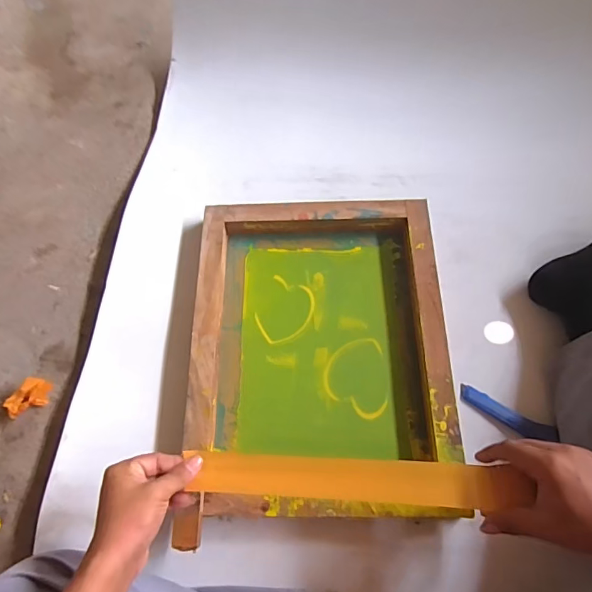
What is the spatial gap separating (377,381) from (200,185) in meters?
0.469

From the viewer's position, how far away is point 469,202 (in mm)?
793

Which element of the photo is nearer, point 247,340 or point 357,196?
point 247,340

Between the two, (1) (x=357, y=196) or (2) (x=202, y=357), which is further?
(1) (x=357, y=196)

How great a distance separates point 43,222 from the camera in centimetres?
83.2

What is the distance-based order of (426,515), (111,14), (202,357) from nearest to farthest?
(426,515) → (202,357) → (111,14)

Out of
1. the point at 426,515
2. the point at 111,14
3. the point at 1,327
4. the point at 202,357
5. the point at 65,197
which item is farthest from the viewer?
the point at 111,14

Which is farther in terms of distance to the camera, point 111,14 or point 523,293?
point 111,14

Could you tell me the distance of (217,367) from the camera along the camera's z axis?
66.0 centimetres

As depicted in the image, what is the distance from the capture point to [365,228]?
73.7 centimetres

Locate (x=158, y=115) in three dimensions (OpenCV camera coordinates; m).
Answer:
(-0.281, -0.366, 0.906)

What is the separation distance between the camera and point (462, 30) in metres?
0.877

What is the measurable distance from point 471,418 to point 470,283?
0.716 feet

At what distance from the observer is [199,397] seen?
0.628m

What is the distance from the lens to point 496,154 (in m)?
0.827

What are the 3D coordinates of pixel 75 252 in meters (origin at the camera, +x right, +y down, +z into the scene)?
(-0.403, -0.079, 0.815)

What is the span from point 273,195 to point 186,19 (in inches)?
18.21

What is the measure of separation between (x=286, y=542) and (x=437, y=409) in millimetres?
269

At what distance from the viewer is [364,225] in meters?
0.736

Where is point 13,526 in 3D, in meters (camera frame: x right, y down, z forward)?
(-0.396, 0.324, 0.624)

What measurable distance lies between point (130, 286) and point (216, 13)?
62.6cm

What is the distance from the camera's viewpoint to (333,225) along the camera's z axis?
0.740m

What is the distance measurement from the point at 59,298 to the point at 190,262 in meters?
0.252
